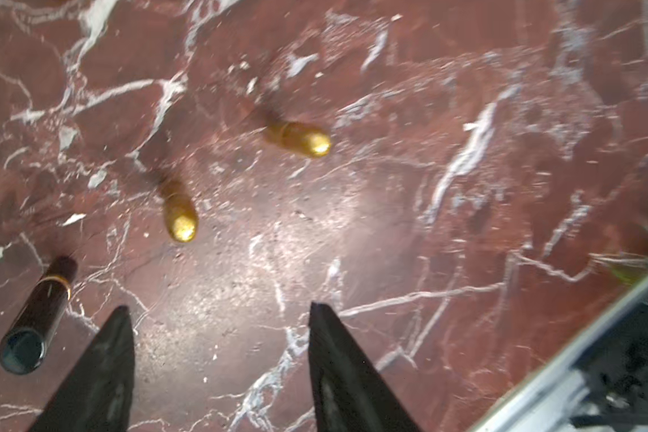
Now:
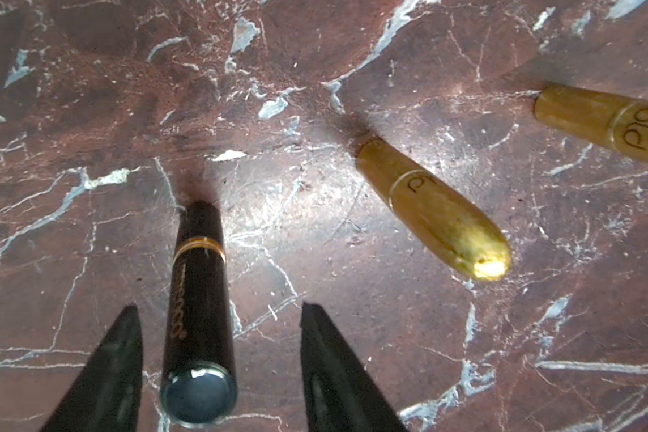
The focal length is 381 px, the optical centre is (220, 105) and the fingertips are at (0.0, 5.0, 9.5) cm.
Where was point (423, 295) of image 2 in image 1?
[239, 284]
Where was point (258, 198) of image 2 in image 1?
[101, 243]
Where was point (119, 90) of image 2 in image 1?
out of view
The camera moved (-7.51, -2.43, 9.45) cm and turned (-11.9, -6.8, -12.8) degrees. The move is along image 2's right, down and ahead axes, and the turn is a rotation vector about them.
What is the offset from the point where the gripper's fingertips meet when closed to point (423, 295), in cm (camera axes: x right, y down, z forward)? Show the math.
Match in image 1: (239, 284)
Lens distortion: small
Corrected for the turn = (239, 284) rotated by (11.9, 6.8, 12.8) degrees = (252, 201)
Disparity in x = 252 − 423 = -171 px
Pixels from centre = 252 − 220 = 32 px
Depth = (focal length × move right − pixels from centre × move ahead) / disparity = (381 × (-7.51) − 32 × 9.45) / (-171) = (-2861.31 − 302.4) / (-171) = -3163.71 / (-171) = 18.5 cm
Right of the camera ≈ 9.9 cm
Down from the camera ≈ 8.6 cm
Offset = (right, down, depth) − fingertips = (9.9, 8.6, 18.5) − (0.0, 5.0, 9.5) = (9.9, 3.6, 9.0) cm
Would the fingertips close on that exact spot? no
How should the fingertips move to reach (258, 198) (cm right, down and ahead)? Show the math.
Match in image 1: (101, 243)
Lens distortion: small
Corrected for the turn = (101, 243) rotated by (11.9, 6.8, 12.8) degrees = (136, 134)
Disparity in x = 136 − 258 = -122 px
Pixels from centre = 136 − 220 = -84 px
Depth = (focal length × move right − pixels from centre × move ahead) / disparity = (381 × (-7.51) − (-84) × 9.45) / (-122) = (-2861.31 − (-793.8)) / (-122) = -2067.51 / (-122) = 16.9 cm
Right of the camera ≈ 1.7 cm
Down from the camera ≈ 3.9 cm
Offset = (right, down, depth) − fingertips = (1.7, 3.9, 16.9) − (0.0, 5.0, 9.5) = (1.7, -1.1, 7.4) cm
Would the fingertips close on that exact spot? no
